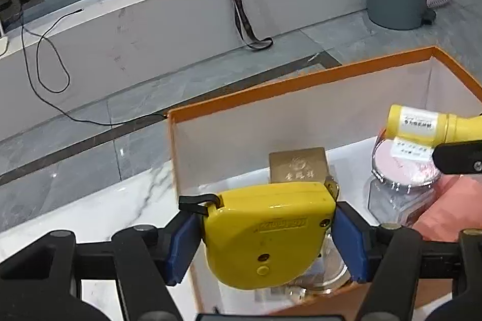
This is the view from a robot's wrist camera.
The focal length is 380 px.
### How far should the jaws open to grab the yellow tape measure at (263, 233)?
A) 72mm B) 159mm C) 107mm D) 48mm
D

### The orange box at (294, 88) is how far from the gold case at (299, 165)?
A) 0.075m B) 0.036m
A

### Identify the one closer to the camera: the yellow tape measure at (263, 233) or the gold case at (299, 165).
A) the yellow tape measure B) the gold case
A

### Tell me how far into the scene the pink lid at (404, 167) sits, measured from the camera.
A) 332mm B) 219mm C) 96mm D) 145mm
A

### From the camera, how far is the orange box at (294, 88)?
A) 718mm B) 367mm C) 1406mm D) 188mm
B

